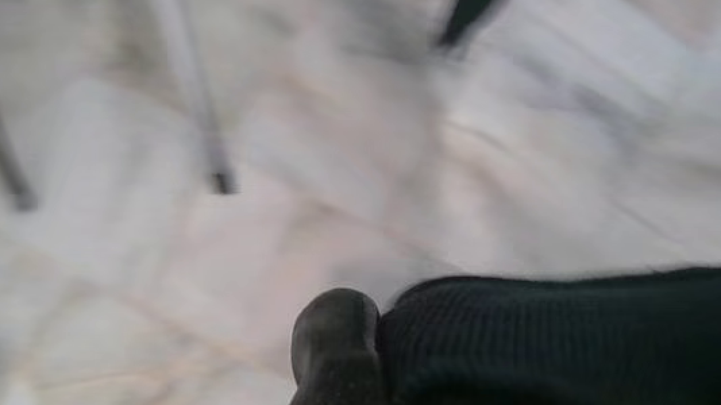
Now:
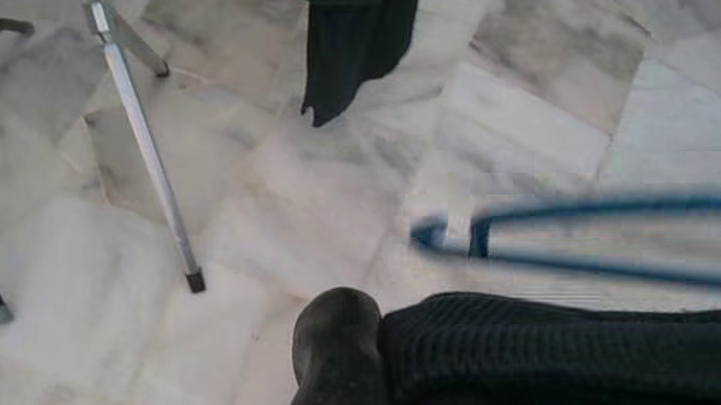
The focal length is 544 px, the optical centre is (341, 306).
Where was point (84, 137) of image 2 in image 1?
[111, 9]
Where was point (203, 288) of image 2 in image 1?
[231, 190]
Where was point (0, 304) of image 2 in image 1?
[23, 190]
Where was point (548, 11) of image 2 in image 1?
out of view
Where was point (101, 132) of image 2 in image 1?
[131, 5]
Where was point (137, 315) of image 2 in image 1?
[161, 212]
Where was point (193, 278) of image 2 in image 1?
[222, 179]
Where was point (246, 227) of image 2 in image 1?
[279, 126]
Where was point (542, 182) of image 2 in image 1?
[607, 100]
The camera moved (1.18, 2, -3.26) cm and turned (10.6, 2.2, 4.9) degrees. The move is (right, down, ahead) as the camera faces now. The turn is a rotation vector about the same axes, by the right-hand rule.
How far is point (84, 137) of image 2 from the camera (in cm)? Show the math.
Match in image 1: (111, 9)
Lens distortion: small
Corrected for the turn = (111, 9) rotated by (-10.6, -2.2, -4.9) degrees = (85, 145)
Parallax in y = 145 - 137 = 8 px, too small to triangulate
Depth by eye ≈ 93.8 cm
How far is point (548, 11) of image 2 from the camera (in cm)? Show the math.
Match in image 1: out of view, so can't triangulate
Depth by eye ≈ 108.4 cm
